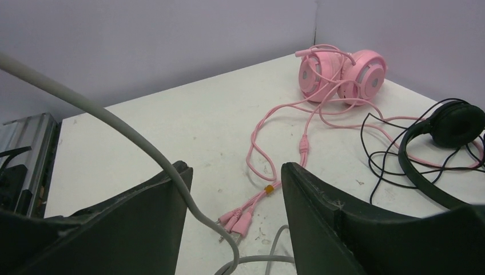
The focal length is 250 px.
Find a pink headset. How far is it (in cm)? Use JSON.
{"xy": [325, 70], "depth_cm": 44.9}
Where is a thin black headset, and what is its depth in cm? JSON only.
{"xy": [455, 123], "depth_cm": 35.5}
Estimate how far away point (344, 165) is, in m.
0.376
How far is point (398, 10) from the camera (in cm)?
50.7
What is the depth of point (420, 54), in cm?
49.7
